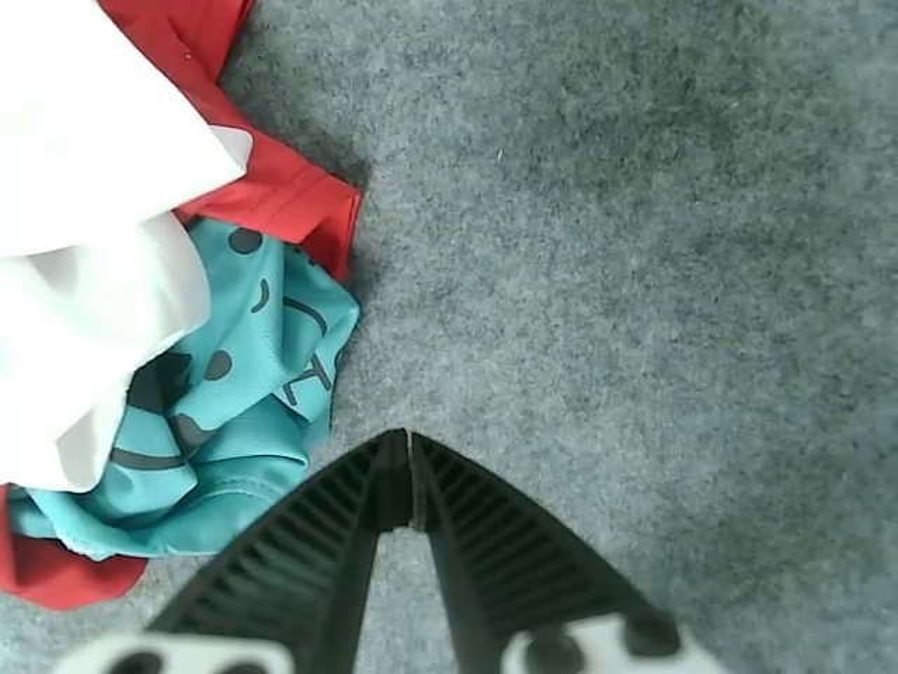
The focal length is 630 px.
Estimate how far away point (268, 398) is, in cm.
21.2
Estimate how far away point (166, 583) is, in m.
0.263
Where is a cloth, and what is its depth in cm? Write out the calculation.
Pixel: (226, 414)
Endpoints: (112, 553), (308, 260)
Size in the image = √((308 − 112)² + (553 − 260)²) = 353 px
Real size ≈ 10.2 cm
Distance from the camera = focal length × real size ÷ size in the image = 630 × 10.2 ÷ 353 = 18.2 cm
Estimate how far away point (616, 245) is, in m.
0.221
